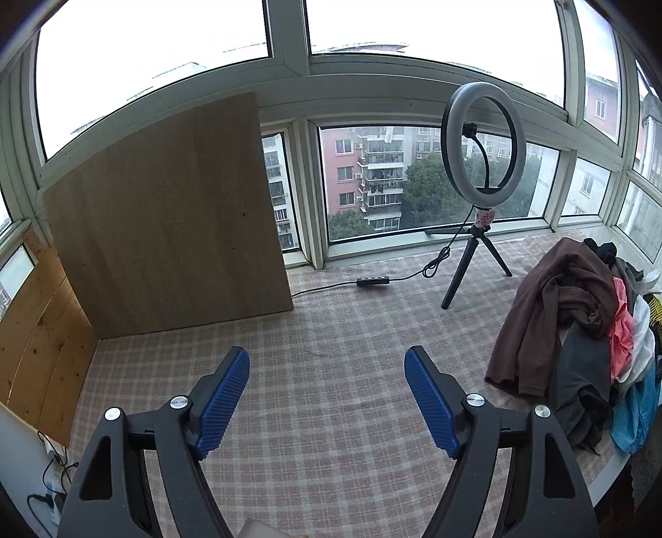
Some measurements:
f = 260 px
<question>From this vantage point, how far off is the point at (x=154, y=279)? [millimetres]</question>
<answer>423 millimetres</answer>
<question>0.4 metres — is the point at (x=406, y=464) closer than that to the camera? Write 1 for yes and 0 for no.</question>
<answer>1</answer>
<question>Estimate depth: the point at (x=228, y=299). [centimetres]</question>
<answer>47.4 centimetres</answer>
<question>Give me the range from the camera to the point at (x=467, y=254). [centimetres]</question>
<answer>47.4 centimetres</answer>
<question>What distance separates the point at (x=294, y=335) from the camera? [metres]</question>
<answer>0.462 metres</answer>
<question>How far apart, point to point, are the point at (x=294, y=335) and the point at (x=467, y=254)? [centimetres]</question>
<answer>38.8 centimetres</answer>
